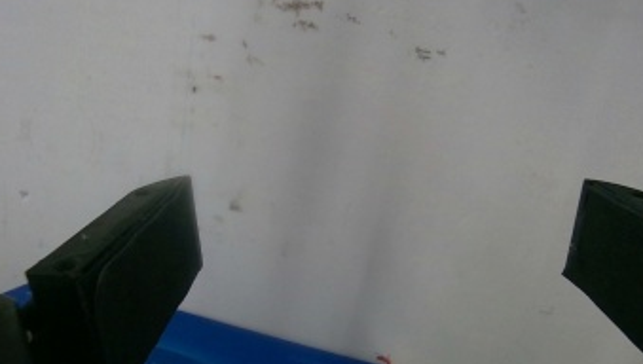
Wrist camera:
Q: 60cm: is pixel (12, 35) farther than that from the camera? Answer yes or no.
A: No
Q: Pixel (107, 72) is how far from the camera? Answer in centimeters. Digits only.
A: 26
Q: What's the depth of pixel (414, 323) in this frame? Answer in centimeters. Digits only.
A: 25
